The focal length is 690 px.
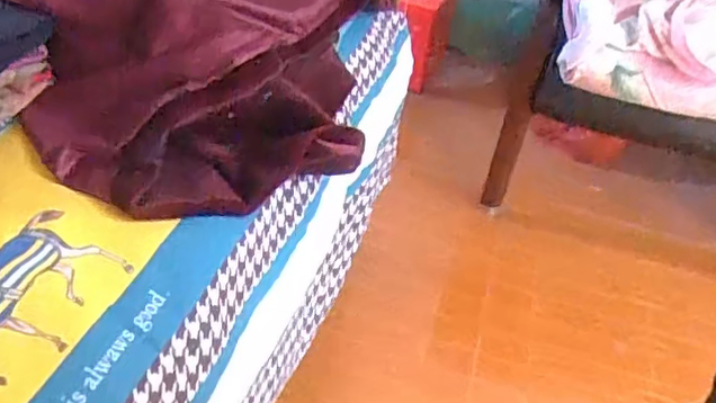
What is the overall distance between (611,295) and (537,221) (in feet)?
0.741

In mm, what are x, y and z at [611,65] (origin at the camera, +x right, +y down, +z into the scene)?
(406, -221, 1135)

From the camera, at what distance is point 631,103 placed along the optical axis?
3.766 ft

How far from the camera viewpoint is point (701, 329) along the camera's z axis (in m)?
1.339

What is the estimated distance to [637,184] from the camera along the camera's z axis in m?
1.608

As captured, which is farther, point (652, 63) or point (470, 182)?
point (470, 182)

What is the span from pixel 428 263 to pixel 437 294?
0.071m

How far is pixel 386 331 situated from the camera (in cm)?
125.0

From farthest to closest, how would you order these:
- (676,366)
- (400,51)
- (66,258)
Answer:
(676,366) > (400,51) > (66,258)

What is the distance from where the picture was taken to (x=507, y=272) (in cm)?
141.4

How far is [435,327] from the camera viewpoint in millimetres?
1286

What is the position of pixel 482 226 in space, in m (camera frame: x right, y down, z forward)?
(0.261, 0.051, 1.507)

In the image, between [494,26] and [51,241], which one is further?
[494,26]

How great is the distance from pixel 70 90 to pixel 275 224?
0.263m

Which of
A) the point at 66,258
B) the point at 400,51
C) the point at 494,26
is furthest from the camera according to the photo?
the point at 494,26

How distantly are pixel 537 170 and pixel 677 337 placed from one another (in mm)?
465

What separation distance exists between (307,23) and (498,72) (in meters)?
1.139

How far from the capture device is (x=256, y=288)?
0.710 metres

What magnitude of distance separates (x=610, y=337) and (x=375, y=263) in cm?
44.2

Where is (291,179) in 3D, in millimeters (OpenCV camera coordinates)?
(-77, -25, 767)

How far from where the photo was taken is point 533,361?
4.123 ft

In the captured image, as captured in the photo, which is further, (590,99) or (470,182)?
(470,182)

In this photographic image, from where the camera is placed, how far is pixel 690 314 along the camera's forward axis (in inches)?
53.69
